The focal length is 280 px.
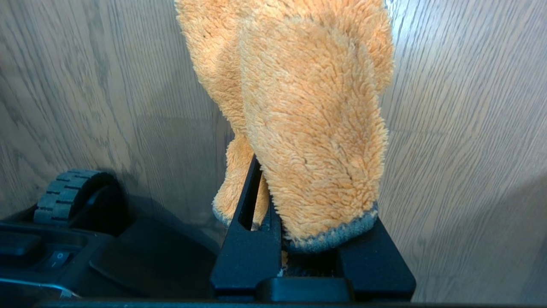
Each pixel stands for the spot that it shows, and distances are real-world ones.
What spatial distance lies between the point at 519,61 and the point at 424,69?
110mm

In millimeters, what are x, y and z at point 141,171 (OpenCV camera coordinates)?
(-225, 25, 471)

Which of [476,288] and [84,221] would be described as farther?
[476,288]

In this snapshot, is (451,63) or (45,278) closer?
(45,278)

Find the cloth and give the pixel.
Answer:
(307, 119)

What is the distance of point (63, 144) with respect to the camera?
45.7 centimetres

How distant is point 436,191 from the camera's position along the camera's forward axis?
441 millimetres

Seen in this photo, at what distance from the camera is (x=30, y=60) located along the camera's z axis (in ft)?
1.283

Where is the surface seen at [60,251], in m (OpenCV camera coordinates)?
(-0.244, 0.108, 0.314)

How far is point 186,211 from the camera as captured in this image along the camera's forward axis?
503mm

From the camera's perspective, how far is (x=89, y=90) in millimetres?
408

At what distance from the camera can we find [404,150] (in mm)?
427

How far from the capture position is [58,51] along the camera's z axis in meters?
0.383

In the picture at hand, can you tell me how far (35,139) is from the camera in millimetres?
454

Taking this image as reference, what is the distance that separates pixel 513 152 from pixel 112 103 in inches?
23.44

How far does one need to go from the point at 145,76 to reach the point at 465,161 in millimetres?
487

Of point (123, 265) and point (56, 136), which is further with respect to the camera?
point (56, 136)

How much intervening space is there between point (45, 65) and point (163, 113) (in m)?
0.175

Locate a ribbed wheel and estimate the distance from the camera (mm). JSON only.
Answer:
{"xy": [59, 195], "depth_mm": 383}
